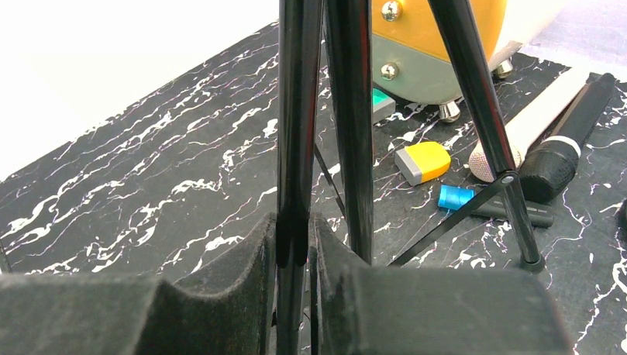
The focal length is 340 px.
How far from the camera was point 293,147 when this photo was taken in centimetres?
11.2

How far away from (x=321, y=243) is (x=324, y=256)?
0.033ft

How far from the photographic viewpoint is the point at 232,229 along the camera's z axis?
14.84 inches

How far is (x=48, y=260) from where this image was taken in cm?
38.5

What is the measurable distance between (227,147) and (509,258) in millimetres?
360

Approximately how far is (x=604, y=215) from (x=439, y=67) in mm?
221

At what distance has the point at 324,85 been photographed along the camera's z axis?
20.83 inches

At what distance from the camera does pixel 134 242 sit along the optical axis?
383mm

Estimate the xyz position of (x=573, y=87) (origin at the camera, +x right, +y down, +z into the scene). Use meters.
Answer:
(0.322, -0.112, 0.415)

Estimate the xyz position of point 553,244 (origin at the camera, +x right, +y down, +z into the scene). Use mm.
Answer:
(226, 63, 315)

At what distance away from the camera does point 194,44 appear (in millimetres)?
636

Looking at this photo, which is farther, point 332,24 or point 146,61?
point 146,61

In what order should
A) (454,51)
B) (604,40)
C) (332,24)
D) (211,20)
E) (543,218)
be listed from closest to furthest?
1. (332,24)
2. (454,51)
3. (543,218)
4. (604,40)
5. (211,20)

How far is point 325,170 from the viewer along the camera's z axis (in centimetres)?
41.2

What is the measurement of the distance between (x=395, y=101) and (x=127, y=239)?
15.43 inches

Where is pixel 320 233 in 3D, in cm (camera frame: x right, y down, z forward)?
(0.2, 1.9, 11.4)

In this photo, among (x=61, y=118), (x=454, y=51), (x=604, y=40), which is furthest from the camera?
(x=61, y=118)

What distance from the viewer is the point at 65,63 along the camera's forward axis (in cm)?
50.5

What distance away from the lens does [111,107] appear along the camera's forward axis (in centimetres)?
56.9

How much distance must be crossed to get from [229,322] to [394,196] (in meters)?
0.339

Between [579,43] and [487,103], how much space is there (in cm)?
46.5

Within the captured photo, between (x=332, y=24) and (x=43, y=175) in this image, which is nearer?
(x=332, y=24)

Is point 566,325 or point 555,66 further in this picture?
point 555,66
